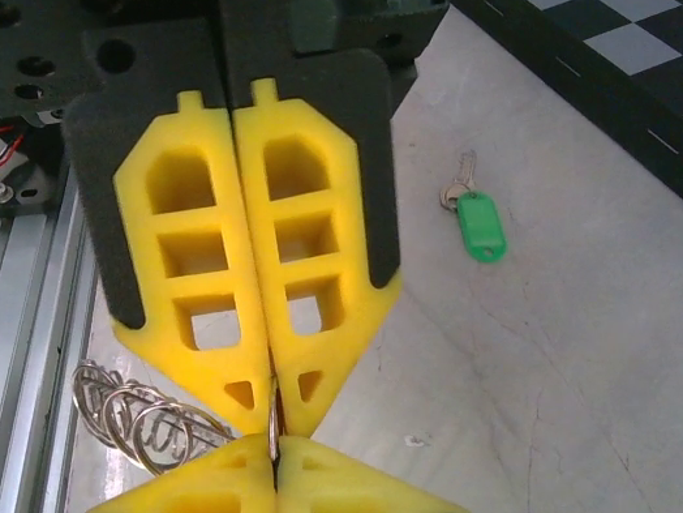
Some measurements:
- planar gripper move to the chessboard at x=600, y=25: 0.215 metres to the right, then 0.070 metres up
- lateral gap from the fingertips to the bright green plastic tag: 0.120 metres to the right
